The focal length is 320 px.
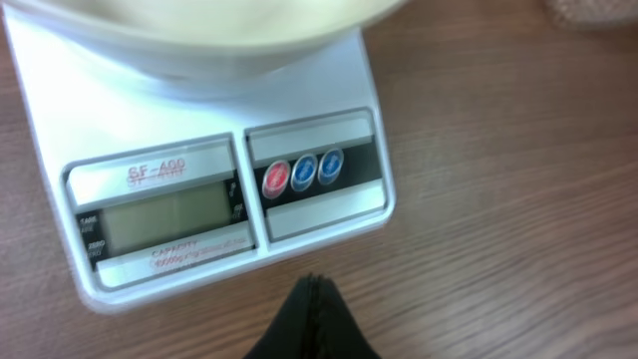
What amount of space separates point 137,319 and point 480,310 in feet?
0.652

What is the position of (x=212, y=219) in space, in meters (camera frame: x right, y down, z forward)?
(-0.048, 0.018, 0.146)

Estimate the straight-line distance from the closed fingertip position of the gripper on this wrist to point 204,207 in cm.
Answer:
7.4

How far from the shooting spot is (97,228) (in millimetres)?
130

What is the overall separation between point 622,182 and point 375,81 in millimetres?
233

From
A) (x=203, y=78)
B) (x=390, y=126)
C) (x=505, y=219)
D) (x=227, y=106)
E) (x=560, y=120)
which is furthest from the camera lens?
(x=560, y=120)

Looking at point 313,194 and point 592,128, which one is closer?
point 313,194

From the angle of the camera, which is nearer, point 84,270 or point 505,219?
point 84,270

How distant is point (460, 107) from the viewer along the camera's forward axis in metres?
0.218

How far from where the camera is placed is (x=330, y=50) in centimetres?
16.6

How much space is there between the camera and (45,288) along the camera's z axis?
0.453ft

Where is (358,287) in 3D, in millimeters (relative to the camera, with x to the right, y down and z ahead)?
(22, 61, 183)

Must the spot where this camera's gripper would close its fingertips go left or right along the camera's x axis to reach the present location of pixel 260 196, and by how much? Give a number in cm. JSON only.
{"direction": "left", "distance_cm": 2.7}

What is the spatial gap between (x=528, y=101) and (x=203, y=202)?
0.238m

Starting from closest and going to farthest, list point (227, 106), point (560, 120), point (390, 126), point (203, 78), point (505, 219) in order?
point (203, 78) → point (227, 106) → point (390, 126) → point (505, 219) → point (560, 120)

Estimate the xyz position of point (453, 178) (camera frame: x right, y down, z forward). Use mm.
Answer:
(87, -1, 210)

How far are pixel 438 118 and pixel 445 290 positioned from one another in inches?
4.33

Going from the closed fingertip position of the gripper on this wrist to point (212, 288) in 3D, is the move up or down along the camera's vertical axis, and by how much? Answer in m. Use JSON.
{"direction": "down", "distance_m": 0.020}

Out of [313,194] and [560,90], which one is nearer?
[313,194]

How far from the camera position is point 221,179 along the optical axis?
0.480 ft

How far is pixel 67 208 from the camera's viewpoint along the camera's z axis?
127 millimetres

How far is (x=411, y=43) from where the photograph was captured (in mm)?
210

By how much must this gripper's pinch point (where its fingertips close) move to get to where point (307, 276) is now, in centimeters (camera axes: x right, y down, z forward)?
(-0.6, 1.8, 7.9)

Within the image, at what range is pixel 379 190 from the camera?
0.572 ft

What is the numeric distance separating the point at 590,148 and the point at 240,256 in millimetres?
281

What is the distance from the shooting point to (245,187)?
15.0cm

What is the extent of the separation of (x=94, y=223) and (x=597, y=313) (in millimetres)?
330
